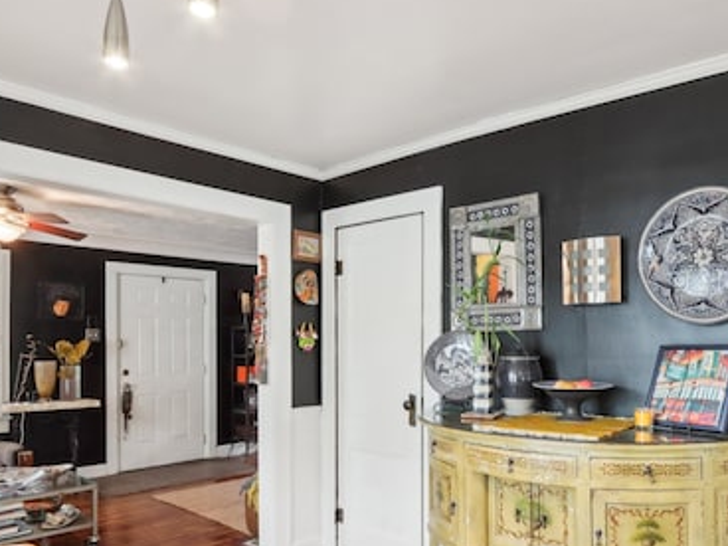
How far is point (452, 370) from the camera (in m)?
3.10
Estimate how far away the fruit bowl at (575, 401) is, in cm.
255.5
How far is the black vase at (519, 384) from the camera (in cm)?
273.0
